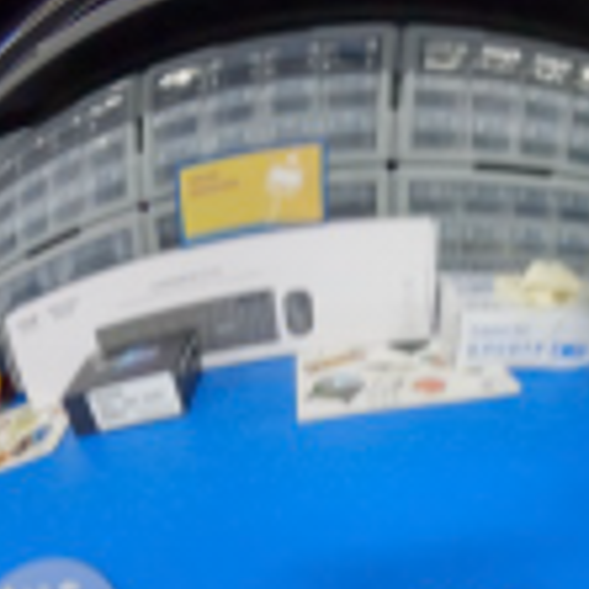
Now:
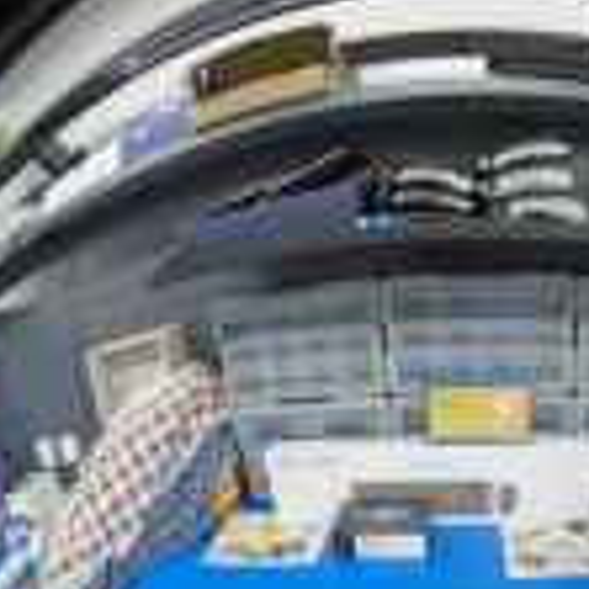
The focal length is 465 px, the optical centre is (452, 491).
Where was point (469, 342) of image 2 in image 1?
[246, 114]
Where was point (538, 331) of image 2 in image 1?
[342, 89]
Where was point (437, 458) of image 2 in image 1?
[197, 268]
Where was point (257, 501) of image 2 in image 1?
[18, 393]
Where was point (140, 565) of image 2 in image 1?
out of view
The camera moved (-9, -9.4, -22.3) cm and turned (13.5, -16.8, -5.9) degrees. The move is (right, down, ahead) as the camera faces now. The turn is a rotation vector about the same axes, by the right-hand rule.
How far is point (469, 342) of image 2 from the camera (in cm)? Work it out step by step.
In image 1: (246, 114)
Lens distortion: too large to triangulate
Estimated depth ≈ 67.1 cm
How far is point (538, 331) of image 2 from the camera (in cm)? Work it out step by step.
In image 1: (342, 89)
Lens distortion: too large to triangulate
Estimated depth ≈ 65.4 cm
